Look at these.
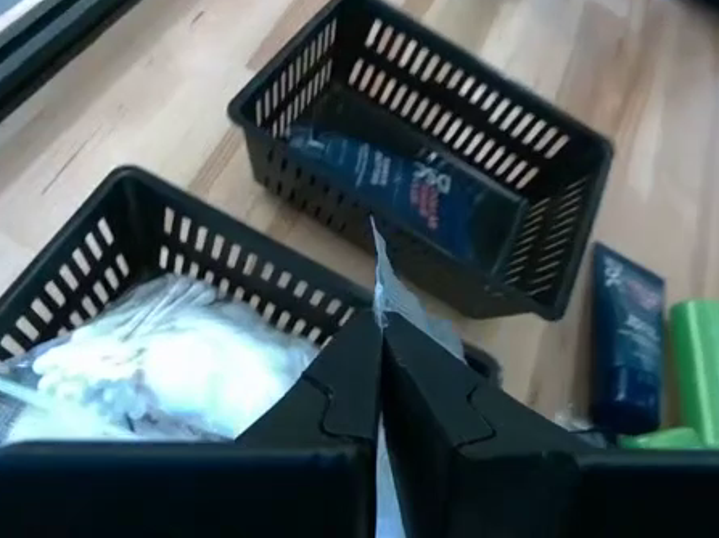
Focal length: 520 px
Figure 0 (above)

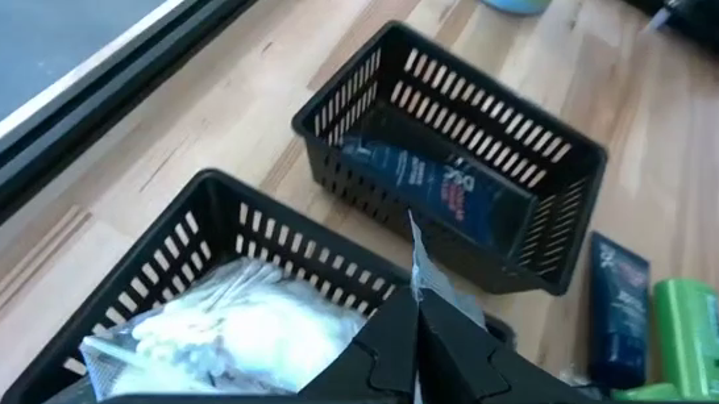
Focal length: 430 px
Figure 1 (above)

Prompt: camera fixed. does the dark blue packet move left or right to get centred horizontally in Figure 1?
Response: left

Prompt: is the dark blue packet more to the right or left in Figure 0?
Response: right

